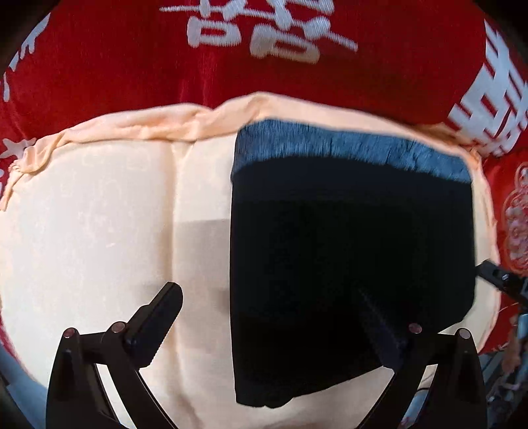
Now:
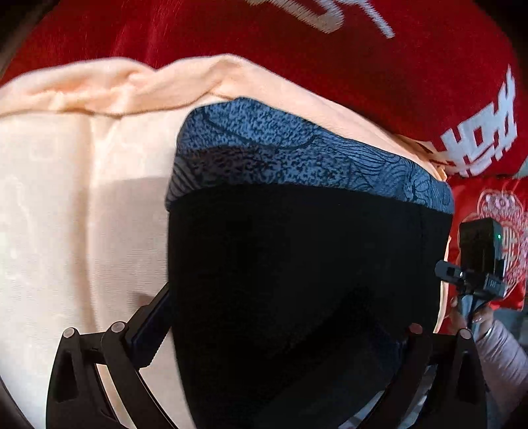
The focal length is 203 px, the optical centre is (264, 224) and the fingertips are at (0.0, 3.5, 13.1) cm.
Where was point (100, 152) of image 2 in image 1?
[181, 168]
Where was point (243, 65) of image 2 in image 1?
[270, 97]
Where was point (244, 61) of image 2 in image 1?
[270, 94]
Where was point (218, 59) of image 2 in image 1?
[252, 97]
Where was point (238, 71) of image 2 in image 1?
[267, 102]
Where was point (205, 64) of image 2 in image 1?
[244, 101]
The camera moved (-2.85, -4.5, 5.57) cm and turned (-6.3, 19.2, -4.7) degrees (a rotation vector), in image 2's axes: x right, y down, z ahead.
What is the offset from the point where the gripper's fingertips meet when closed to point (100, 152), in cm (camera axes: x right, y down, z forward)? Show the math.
Same point in image 1: (181, 168)
Lens distortion: too large to triangulate
Depth ≈ 11.2 cm
Right of the camera ≈ -12.8 cm
Down from the camera ≈ -5.6 cm
Offset = (right, down, depth) − fingertips = (-12.8, -5.6, 11.2) − (0.0, 3.5, 13.1) = (-12.8, -9.1, -1.9) cm
Between the fingers? no
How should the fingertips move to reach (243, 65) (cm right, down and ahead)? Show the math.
Same point in image 1: (270, 97)
Lens distortion: too large to triangulate
Depth ≈ 12.5 cm
Right of the camera ≈ -1.7 cm
Down from the camera ≈ -12.7 cm
Offset = (right, down, depth) − fingertips = (-1.7, -12.7, 12.5) − (0.0, 3.5, 13.1) = (-1.7, -16.2, -0.6) cm
Between the fingers? no
